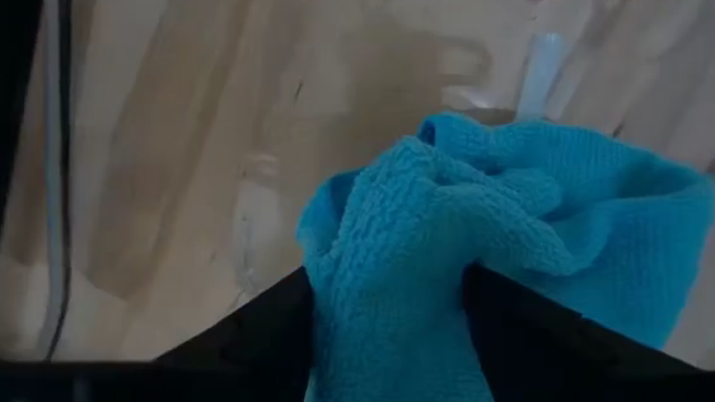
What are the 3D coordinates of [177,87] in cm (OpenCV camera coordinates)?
(-6.5, -4.1, 14.9)

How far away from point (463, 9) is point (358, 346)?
0.111m

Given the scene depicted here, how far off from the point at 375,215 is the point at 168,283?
0.411ft

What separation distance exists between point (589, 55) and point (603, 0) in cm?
1.7

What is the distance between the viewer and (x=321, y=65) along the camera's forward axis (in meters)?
0.144

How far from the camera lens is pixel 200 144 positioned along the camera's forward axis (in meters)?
0.155

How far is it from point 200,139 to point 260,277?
0.060 metres

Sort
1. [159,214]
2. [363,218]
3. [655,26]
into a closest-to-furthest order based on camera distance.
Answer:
[363,218]
[655,26]
[159,214]

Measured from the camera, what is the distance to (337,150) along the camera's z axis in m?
0.152

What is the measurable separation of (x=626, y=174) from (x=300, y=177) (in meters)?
0.104

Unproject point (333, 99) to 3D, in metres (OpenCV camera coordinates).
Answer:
(-0.008, -0.036, 0.147)

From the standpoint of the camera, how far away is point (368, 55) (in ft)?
0.466

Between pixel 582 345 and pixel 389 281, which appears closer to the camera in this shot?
pixel 582 345

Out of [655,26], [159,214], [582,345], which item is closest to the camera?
[582,345]

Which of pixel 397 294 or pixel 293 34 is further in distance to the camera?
pixel 293 34

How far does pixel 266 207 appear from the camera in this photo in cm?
16.1

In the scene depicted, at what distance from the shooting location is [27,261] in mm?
175

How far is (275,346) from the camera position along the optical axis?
65 mm

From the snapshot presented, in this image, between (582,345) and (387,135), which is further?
(387,135)

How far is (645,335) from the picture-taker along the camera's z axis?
3.98 inches

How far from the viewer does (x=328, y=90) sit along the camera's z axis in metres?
0.146

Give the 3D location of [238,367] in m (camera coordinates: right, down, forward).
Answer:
(-0.016, 0.023, 0.055)

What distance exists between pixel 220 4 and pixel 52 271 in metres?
0.133
